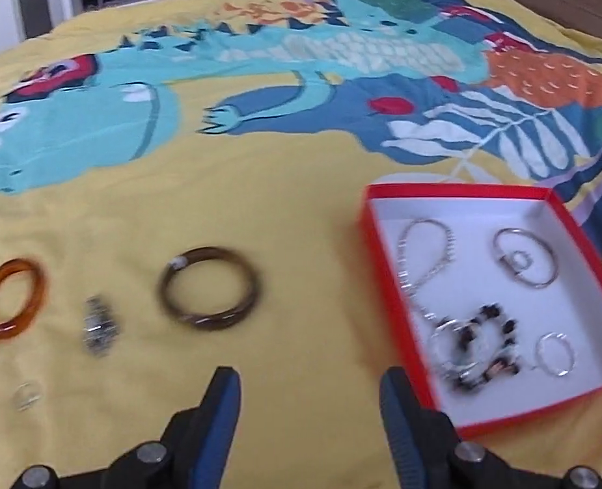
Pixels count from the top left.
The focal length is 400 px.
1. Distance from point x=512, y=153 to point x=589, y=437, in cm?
35.2 centimetres
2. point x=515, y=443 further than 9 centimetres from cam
Yep
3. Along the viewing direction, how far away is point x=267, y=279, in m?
0.302 metres
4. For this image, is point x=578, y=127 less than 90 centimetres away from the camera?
Yep
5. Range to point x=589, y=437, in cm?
20.5 centimetres
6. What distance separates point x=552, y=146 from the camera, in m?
0.461 metres
